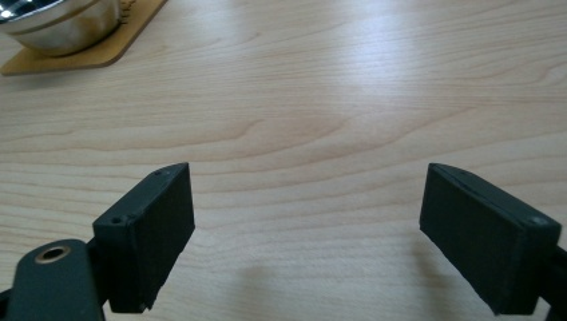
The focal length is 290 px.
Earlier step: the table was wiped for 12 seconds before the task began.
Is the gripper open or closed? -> It is open.
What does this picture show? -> Two black gripper fingers are held over a light wooden surface, with part of a shiny metal container on a brown mat in the top left corner.
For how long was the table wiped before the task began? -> The table was wiped for 12 seconds.
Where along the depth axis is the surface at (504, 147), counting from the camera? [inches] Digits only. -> 5.0
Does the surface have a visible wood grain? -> Yes, it does.
